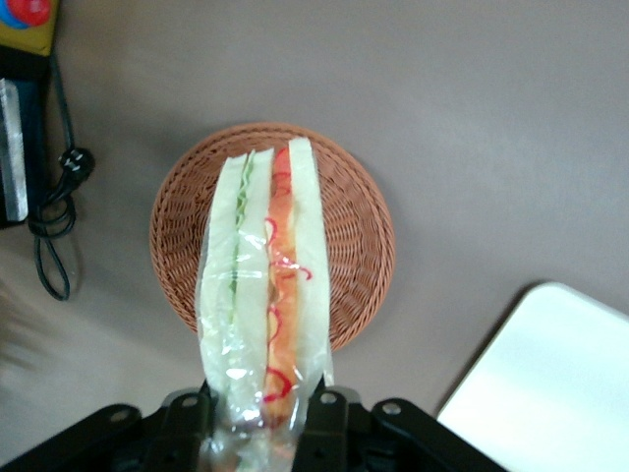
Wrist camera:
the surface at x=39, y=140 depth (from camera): 0.477 m
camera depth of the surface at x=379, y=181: 0.464 m
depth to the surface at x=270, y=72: 0.449 m
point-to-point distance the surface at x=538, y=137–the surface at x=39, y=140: 0.601 m
